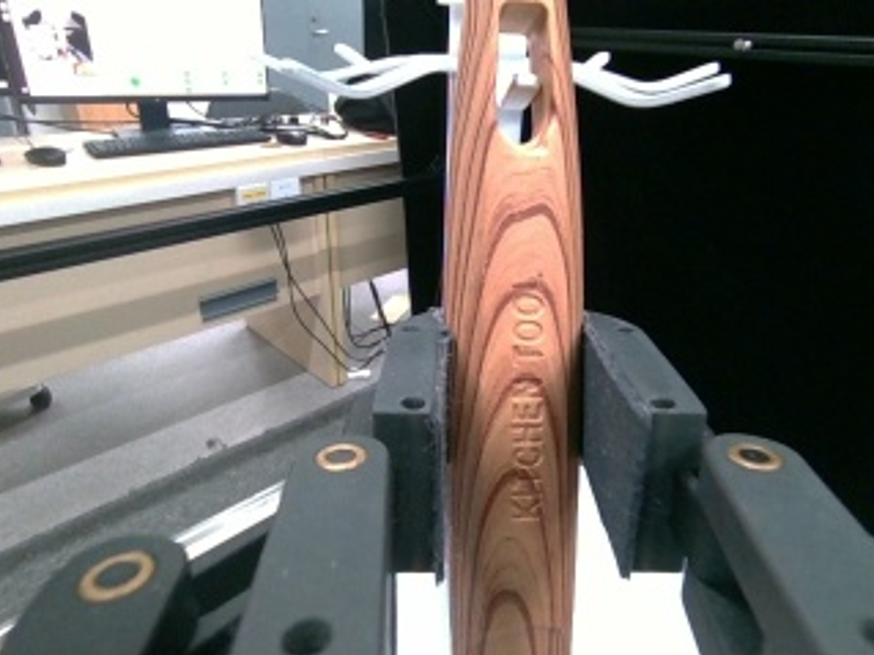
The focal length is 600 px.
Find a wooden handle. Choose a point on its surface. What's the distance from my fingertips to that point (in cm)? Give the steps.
Where the fingertips would meet: at (503, 368), depth: about 11.4 cm
Wooden handle: at (513, 308), depth: about 9.7 cm
Ahead = object depth - fingertip depth = 9.7 - 11.4 = -1.7 cm
Right of the fingertips: about 0.0 cm
Down from the fingertips: about -1.1 cm
Distance = sqrt(ahead^2 + right^2 + down^2) = sqrt((-1.7)^2 + 0.0^2 + (-1.1)^2) = 2.0 cm
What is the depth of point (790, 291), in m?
1.137
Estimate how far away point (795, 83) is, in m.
1.010
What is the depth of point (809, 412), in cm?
118.6
